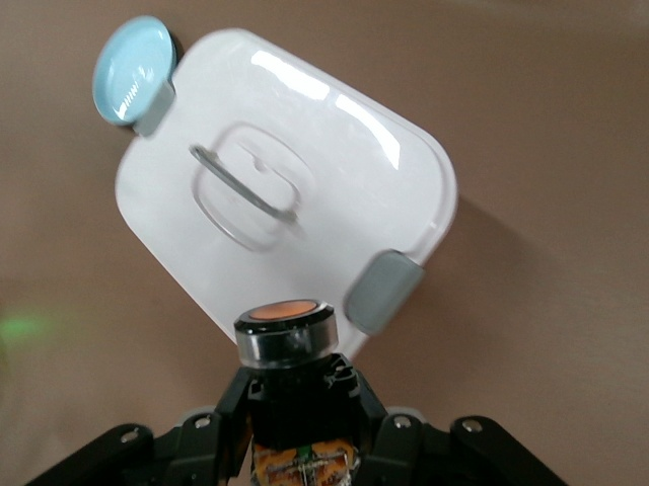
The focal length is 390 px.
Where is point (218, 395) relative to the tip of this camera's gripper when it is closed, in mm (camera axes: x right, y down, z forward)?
(-134, 142, 359)

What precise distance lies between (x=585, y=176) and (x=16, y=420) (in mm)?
935

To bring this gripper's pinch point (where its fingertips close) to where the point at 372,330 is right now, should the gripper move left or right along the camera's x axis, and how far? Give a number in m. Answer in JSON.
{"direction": "right", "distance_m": 0.045}

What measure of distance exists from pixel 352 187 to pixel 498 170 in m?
0.194

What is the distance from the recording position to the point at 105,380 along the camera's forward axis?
61.0cm

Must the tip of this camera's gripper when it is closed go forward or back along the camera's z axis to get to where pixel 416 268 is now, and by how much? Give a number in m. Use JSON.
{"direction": "forward", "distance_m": 0.127}

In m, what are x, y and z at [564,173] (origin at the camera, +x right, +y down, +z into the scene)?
(0.240, -0.072, 0.394)

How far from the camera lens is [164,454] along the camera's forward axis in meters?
0.109

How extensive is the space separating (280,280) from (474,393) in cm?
23.5

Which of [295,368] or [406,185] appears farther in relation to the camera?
[406,185]

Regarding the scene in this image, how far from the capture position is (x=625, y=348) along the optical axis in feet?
1.166

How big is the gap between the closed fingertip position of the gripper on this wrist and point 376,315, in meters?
0.139

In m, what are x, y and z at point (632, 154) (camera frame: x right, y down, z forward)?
(0.293, -0.087, 0.373)

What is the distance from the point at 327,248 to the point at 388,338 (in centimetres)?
17.4

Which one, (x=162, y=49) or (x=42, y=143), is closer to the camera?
(x=162, y=49)

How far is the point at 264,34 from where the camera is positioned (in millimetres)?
573

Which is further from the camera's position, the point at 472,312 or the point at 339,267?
the point at 472,312

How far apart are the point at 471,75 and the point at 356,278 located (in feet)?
0.965

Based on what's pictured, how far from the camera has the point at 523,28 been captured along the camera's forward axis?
1.403 ft

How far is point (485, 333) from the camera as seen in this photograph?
1.326 ft

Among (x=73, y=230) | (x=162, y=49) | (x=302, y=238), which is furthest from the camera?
(x=73, y=230)

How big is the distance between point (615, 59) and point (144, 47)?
26.72 inches

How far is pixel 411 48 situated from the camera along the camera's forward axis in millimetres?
478

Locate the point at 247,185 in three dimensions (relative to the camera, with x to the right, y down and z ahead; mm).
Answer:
(-73, -55, 364)

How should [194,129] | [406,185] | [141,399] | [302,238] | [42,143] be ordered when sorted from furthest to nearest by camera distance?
[42,143]
[141,399]
[194,129]
[302,238]
[406,185]

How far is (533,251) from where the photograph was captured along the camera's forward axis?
15.59 inches

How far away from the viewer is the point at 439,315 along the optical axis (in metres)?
0.424
